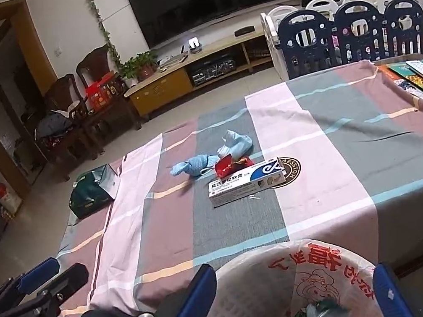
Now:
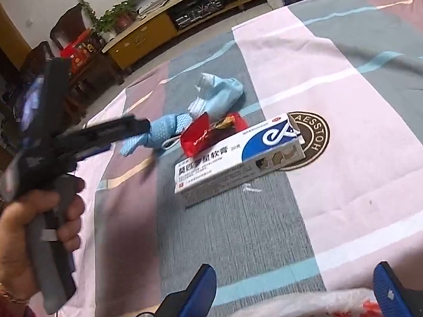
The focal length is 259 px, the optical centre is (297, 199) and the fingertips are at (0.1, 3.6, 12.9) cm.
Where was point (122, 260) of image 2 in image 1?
[164, 238]
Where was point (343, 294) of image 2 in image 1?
[298, 241]
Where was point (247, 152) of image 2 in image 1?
[253, 176]
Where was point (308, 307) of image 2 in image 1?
[280, 250]
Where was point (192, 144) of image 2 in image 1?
[221, 170]
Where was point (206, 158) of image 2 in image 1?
[229, 179]
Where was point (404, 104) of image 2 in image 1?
[348, 151]
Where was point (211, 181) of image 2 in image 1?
[231, 191]
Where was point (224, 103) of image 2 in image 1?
[240, 150]
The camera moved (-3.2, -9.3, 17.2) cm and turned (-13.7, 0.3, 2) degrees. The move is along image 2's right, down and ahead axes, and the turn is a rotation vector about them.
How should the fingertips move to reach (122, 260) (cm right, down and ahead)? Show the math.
Same point in image 1: (164, 238)
Lens distortion: too large to triangulate
Depth ≈ 24.6 cm
Right of the camera ≈ -20.5 cm
Down from the camera ≈ 7.1 cm
Offset = (right, down, depth) - fingertips = (-20.5, 7.1, 24.6) - (0.1, 3.6, 12.9) = (-20.6, 3.5, 11.7) cm
Would the fingertips close on that exact spot? no
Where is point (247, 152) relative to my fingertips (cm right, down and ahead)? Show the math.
Same point in image 1: (253, 176)
Lens distortion: small
Without the rotation = (253, 176) rotated by (13.7, -0.3, -2) degrees = (247, 113)
Disparity in y = 113 - 152 = -39 px
Pixels from centre = 113 - 199 = -86 px
Depth = (focal length · move down - pixels from centre · move ahead) / disparity = (259 · (-9.3) - (-86) · 17.2) / (-39) = (-2408.7 - (-1479.2)) / (-39) = -929.5 / (-39) = 23.8 cm
Right of the camera = (x - centre x) · depth / focal length = (247 - 297) · 23.8 / 259 = -4.6 cm
Down from the camera = (y - centre y) · depth / focal length = (152 - 199) · 23.8 / 259 = -4.3 cm
Offset = (right, down, depth) - fingertips = (-4.6, -4.3, 23.8) - (0.1, 3.6, 12.9) = (-4.7, -7.9, 10.9) cm
Would the fingertips close on that exact spot? no
